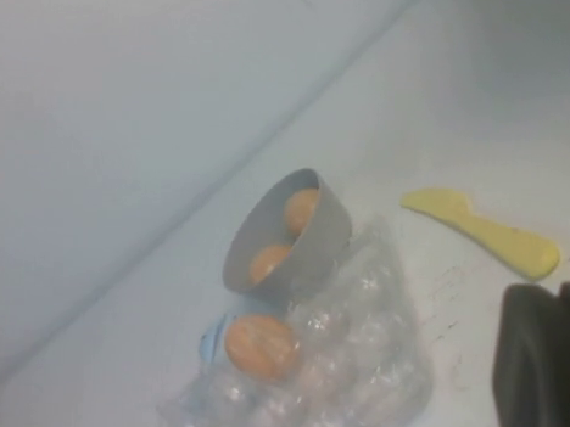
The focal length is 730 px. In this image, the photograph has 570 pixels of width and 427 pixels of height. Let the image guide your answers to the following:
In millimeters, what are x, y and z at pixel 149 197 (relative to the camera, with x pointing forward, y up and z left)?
(911, 20, 169)

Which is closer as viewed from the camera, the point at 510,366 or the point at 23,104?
the point at 510,366

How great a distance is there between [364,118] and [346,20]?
0.133 metres

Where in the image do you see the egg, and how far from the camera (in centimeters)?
[262,346], 53.2 centimeters

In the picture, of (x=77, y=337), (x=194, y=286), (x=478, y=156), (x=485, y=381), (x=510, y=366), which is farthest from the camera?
(x=77, y=337)

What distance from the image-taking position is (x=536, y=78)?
496 mm

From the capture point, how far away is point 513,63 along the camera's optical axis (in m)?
0.530

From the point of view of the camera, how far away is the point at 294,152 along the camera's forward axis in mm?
786

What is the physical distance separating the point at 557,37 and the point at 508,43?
0.052 meters

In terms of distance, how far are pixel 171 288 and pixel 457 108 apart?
42.1 cm

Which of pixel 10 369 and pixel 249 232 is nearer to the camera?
pixel 249 232

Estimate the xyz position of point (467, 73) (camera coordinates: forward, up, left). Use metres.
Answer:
(0.577, 0.109, -0.142)

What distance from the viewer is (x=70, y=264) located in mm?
983

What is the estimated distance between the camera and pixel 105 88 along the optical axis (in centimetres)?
80.9

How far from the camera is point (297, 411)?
49.2 centimetres

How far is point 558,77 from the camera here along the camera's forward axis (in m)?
0.476

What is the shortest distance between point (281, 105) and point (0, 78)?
30.9 centimetres

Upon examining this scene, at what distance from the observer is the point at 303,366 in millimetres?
513
